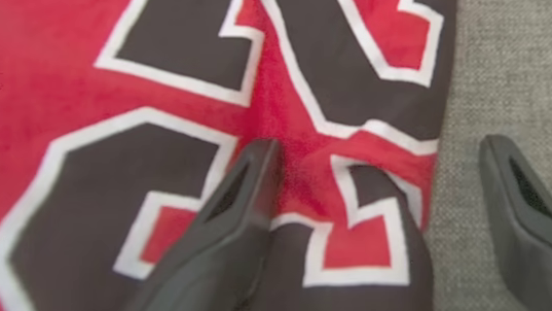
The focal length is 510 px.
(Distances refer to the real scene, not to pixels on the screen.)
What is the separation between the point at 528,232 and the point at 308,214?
0.137 ft

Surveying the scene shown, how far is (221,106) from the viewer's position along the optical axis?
10.8cm

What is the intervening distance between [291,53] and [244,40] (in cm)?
1.1

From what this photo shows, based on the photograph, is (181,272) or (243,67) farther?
(243,67)

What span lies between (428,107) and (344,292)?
39 millimetres

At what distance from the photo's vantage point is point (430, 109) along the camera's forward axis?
96mm

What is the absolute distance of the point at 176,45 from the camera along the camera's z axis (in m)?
0.111

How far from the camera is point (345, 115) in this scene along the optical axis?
10.1cm

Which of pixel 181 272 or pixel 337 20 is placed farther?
pixel 337 20

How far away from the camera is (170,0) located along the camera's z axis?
0.117m

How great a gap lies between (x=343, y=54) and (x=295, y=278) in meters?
0.045

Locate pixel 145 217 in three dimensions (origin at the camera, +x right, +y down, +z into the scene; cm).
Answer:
(-2.3, 1.1, 9.9)

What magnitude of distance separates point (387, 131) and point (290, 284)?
0.033 metres

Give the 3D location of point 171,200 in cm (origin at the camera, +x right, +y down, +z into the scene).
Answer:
(-1.9, 0.8, 10.1)

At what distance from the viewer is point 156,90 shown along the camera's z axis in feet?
0.353

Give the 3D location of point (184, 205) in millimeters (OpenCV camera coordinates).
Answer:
(-17, 9, 102)

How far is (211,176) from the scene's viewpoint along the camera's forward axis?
0.105 meters

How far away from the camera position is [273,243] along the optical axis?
9.8 centimetres

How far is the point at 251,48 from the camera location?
0.364 ft

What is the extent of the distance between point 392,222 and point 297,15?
0.049 meters
